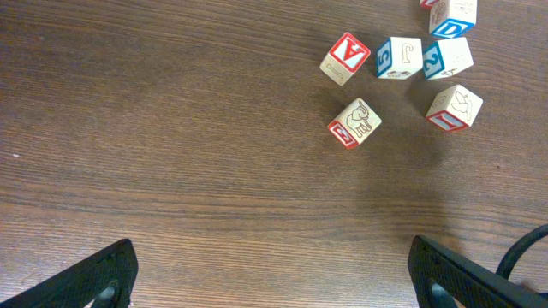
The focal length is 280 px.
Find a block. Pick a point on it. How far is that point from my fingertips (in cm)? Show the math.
Where the fingertips would meet: pixel (272, 253), depth: about 9.5 cm
Block: pixel (356, 122), depth: about 24.2 cm
Forward = object depth - fingertip depth = 24.2 - 9.5 = 14.7 cm
Right of the fingertips: about 7.2 cm
Down from the fingertips: about -6.2 cm
Distance = sqrt(forward^2 + right^2 + down^2) = sqrt(14.7^2 + 7.2^2 + (-6.2)^2) = 17.5 cm
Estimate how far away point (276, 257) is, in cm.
24.8
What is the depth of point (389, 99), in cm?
28.3
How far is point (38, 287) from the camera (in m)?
0.062
